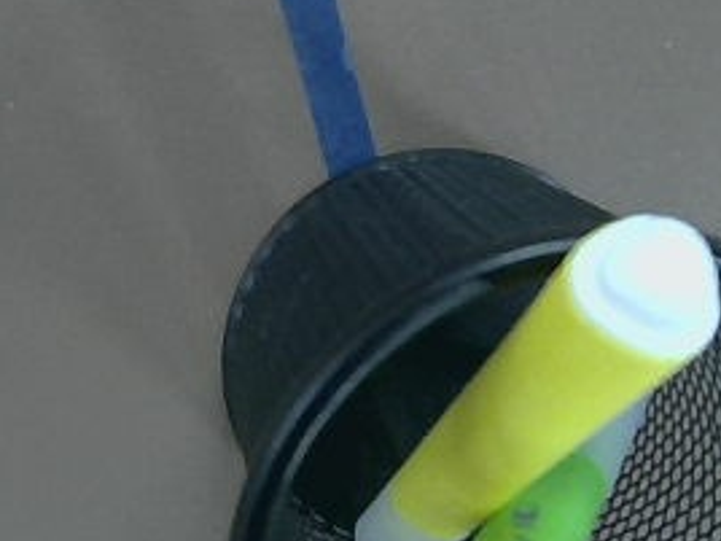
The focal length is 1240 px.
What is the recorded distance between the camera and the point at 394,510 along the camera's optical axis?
0.581 ft

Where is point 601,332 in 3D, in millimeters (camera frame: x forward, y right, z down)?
(127, 24, 6)

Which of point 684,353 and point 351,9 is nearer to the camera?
point 684,353

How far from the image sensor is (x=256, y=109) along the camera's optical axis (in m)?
0.23

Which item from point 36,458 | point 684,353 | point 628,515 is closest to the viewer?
point 684,353

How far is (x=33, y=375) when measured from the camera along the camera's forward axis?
234mm

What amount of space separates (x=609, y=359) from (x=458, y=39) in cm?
11.5

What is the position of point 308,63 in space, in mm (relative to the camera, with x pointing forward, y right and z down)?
(228, -10, -38)

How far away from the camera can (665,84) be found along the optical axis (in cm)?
23.9

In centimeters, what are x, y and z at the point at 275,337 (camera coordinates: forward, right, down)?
(20.0, -1.4, 1.1)

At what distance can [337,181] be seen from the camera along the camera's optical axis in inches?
9.10

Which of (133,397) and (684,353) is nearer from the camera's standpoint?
(684,353)

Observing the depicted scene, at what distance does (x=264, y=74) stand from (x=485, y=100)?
0.138 ft

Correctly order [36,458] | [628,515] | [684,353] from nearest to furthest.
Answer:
[684,353]
[628,515]
[36,458]

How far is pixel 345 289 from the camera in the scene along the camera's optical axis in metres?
0.18

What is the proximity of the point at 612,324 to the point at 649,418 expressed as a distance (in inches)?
3.86

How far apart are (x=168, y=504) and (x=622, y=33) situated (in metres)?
0.13

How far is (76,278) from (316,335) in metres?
0.07

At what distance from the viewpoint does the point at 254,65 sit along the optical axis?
22.7 cm

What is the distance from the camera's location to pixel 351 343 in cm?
15.5

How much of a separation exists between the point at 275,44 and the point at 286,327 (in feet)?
0.19

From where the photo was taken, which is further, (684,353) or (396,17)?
(396,17)

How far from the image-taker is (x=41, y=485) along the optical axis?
239mm
